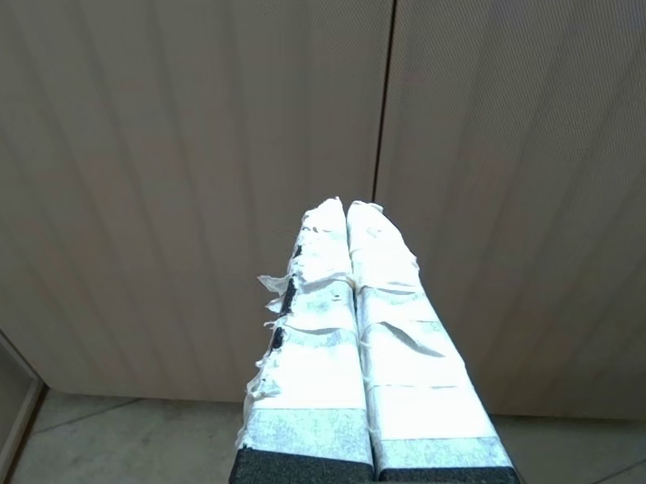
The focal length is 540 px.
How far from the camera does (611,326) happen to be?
56.2 centimetres

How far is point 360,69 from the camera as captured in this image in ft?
1.137

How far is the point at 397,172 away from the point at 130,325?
0.366m

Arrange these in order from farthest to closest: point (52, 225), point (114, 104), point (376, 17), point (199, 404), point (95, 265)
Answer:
point (199, 404) → point (95, 265) → point (52, 225) → point (114, 104) → point (376, 17)

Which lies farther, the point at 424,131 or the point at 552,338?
the point at 552,338

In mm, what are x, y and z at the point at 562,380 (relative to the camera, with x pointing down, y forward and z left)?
(169, 659, -290)

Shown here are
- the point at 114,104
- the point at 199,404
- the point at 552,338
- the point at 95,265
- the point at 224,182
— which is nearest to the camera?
the point at 114,104

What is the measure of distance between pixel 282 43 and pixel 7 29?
0.575 ft

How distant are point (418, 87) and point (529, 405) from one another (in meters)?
0.525

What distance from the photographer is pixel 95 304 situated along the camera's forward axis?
0.571m

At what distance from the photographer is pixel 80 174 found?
0.424 metres

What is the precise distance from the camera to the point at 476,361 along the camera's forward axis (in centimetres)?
62.9

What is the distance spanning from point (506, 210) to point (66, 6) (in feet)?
1.133

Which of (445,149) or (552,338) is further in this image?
(552,338)

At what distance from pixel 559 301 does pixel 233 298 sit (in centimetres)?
32.4

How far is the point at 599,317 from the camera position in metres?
0.552

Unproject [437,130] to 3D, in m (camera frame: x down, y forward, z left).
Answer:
(-0.078, 0.381, -0.079)

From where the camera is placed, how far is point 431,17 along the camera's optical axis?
321 millimetres

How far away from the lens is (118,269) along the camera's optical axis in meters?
0.521

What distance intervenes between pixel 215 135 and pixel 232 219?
0.089 meters

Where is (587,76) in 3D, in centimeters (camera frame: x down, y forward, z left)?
(-10.4, 34.6, -16.6)

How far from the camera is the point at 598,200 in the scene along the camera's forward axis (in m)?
0.428

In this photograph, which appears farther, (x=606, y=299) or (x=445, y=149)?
(x=606, y=299)
